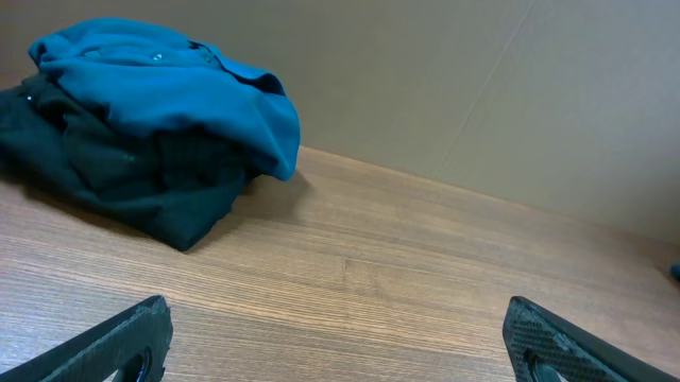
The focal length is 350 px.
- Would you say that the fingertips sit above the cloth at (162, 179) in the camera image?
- No.
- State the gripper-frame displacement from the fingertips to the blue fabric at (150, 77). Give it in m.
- The displacement from the fingertips to the blue fabric at (150, 77) in the end-effector frame is 0.178 meters to the left, 0.027 meters up and 0.263 meters forward.
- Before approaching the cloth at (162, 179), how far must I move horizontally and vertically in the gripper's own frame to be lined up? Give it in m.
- The in-plane displacement from the gripper axis to the cloth at (162, 179) amounts to 0.169 meters to the left and 0.061 meters down.
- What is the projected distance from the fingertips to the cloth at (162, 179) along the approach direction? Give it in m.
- The along-axis distance from the fingertips to the cloth at (162, 179) works out to 0.226 meters.
